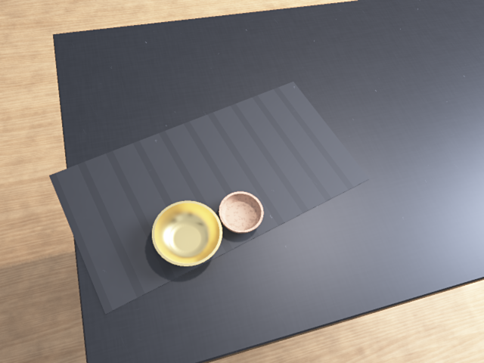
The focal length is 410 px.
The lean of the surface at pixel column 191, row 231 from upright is 90°.
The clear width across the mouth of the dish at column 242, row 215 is 5.1 cm.
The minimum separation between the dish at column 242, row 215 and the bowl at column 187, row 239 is 0.7 cm.
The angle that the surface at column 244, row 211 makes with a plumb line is 90°.
